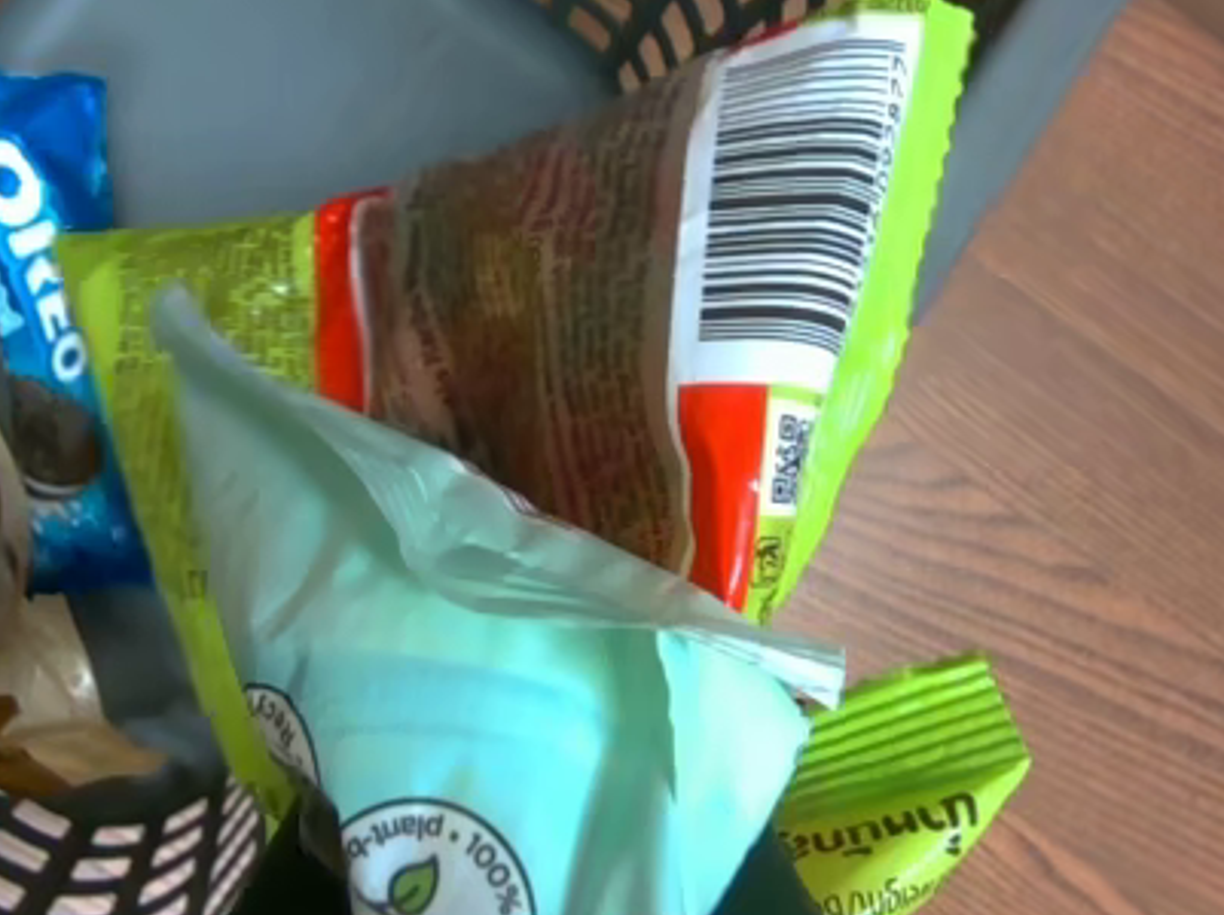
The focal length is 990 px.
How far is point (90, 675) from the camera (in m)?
0.380
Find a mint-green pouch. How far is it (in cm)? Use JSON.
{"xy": [526, 706], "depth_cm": 6.5}
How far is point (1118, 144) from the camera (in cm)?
47.8
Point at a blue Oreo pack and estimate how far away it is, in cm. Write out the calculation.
Position in the image: (32, 117)
Opposite edges: (21, 78), (70, 591)
Size in pixels = √((70 - 21)² + (591 - 78)²) = 515 px
Physical size ≈ 18.7 cm
Distance from the camera = focal length × physical size / size in pixels = 990 × 18.7 / 515 = 35.9 cm
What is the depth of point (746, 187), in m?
0.088
